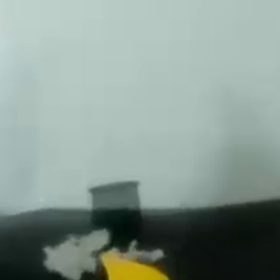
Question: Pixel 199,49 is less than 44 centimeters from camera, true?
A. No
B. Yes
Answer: A. No

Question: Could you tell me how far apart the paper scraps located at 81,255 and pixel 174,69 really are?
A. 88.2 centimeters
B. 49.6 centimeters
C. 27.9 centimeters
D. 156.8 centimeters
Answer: B. 49.6 centimeters

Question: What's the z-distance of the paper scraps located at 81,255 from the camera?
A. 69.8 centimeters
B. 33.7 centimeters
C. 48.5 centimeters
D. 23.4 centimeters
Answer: B. 33.7 centimeters

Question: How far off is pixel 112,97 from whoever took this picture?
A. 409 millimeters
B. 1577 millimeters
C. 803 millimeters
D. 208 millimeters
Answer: C. 803 millimeters

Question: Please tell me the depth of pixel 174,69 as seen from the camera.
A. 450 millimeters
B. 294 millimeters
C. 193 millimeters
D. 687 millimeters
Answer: D. 687 millimeters

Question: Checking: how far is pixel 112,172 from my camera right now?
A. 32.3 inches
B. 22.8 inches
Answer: A. 32.3 inches

